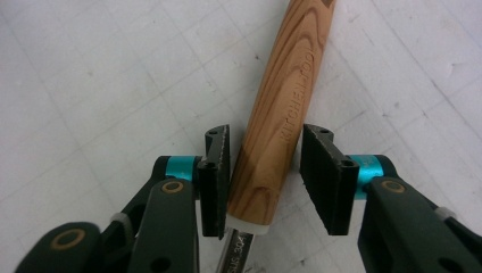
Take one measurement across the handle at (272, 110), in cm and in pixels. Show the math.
True size ≈ 1.9 cm
Edge pixels: (253, 105), (303, 120)
Apparent size = √((303 - 253)² + (120 - 105)²) = 52 px
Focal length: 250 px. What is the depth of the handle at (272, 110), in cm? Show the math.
Depth = focal length × true size / apparent size = 250 × 1.9 / 52 = 9.1 cm
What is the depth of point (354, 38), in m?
0.107
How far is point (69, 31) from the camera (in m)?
0.119
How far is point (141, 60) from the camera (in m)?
0.114
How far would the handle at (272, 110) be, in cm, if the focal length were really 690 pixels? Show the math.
Depth = focal length × true size / apparent size = 690 × 1.9 / 52 = 25.2 cm
